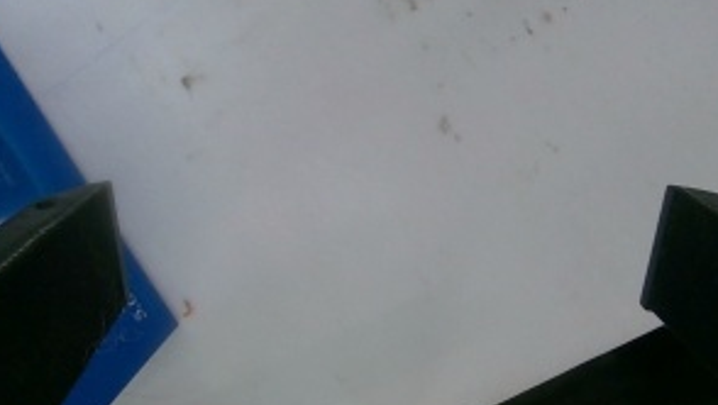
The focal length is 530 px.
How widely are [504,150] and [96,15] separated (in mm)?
237

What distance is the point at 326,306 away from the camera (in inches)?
12.45

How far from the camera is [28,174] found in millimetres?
259

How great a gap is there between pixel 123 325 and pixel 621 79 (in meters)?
0.29

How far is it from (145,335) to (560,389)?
305 mm

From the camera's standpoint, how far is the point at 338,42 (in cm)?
28.1

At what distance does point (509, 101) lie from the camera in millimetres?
284

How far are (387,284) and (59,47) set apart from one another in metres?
0.23

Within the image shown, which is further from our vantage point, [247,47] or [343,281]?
[343,281]

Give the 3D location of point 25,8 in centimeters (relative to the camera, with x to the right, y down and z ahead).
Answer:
(-18.8, -10.9, 28.4)

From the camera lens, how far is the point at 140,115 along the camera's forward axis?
295mm

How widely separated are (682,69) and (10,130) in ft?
1.14

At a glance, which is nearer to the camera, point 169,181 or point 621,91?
point 621,91

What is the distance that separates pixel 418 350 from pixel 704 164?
0.606 feet

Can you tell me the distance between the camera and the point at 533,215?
11.74 inches

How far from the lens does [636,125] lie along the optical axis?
284mm

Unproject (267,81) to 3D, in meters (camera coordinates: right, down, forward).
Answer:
(-0.051, -0.067, 0.288)

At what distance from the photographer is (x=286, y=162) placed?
0.30 meters

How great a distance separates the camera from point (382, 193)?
0.30 meters

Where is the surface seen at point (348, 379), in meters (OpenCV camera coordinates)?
(-0.007, 0.108, 0.327)
